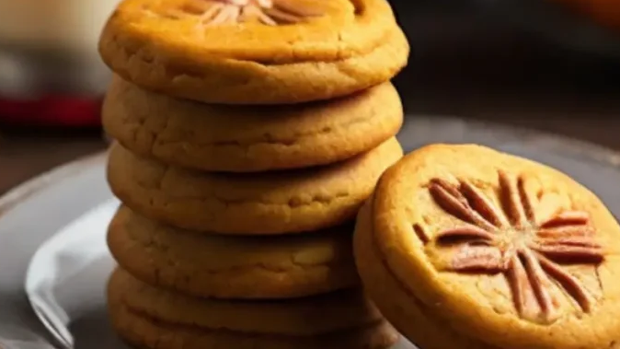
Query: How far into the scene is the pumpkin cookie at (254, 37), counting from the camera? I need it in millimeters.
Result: roughly 516 millimeters
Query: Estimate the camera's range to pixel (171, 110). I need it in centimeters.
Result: roughly 51.7 centimeters
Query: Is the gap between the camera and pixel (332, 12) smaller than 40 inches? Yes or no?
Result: yes
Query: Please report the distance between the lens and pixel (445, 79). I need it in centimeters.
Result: roughly 72.1 centimeters
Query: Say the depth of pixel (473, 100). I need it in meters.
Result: roughly 0.705 meters
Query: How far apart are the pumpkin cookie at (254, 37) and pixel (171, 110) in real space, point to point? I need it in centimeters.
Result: roughly 2.4 centimeters
